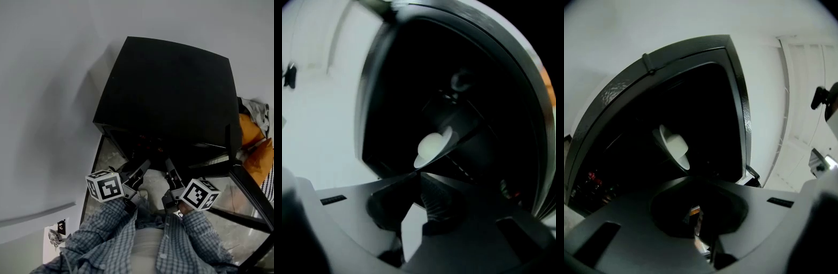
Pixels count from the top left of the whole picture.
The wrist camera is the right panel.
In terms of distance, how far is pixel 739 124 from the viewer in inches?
5.07

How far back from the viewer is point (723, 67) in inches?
2.97

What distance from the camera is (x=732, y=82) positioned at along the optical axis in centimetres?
8.8

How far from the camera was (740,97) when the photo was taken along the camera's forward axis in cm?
10.3

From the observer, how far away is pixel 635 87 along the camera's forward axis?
0.189ft

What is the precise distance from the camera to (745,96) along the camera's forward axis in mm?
104

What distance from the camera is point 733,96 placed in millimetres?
100
